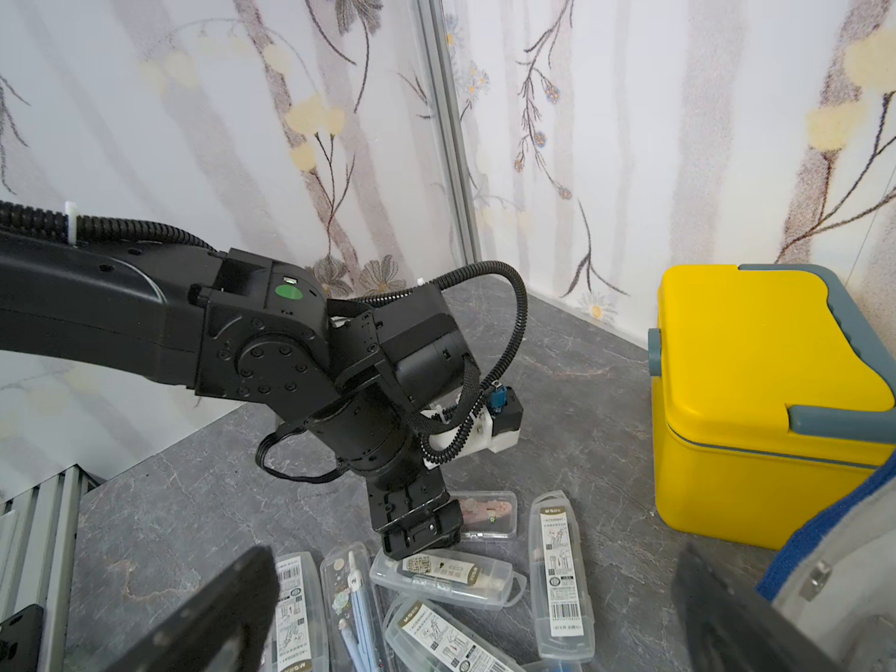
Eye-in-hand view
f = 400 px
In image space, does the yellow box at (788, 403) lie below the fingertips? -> No.
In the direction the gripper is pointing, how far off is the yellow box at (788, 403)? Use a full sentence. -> To be level with the yellow box, the gripper must still advance 17.9 centimetres.
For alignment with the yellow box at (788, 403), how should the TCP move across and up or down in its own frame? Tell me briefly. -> Move 22.9 centimetres right and 7.6 centimetres down.
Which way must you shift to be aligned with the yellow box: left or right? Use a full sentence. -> To reach the yellow box, the hand has to go right.
